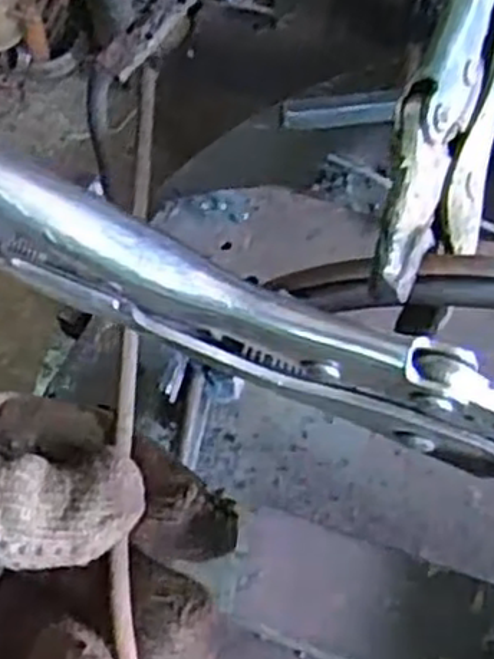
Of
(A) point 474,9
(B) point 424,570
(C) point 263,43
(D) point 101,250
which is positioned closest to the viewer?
(D) point 101,250

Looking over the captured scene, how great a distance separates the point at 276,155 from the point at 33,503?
0.264m

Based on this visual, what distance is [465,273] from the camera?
0.238 metres

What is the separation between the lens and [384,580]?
8.55 inches

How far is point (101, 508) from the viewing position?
0.763 feet

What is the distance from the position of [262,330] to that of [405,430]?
0.044m

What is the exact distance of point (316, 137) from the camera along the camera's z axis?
1.449ft

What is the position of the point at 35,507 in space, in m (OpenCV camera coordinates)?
(-0.052, 0.043, 0.232)

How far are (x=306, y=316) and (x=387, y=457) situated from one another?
0.526ft

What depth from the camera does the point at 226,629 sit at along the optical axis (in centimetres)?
30.9

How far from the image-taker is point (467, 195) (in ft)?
0.871

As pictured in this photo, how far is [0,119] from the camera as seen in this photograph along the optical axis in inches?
61.38

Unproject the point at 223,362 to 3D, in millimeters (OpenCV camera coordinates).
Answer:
(-5, 7, 213)

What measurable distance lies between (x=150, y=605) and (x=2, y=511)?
0.140 ft

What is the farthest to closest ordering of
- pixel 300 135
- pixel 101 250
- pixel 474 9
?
pixel 300 135 > pixel 474 9 > pixel 101 250

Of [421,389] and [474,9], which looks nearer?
[421,389]

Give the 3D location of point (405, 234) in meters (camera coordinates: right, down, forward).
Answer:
(0.040, -0.024, 0.237)

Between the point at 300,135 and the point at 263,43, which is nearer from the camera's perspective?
the point at 300,135

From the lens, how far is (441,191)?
257 millimetres

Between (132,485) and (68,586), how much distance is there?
0.112ft

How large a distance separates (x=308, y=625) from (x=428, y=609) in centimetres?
2.7

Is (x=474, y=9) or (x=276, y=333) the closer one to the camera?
(x=276, y=333)

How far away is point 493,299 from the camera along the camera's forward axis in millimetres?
237
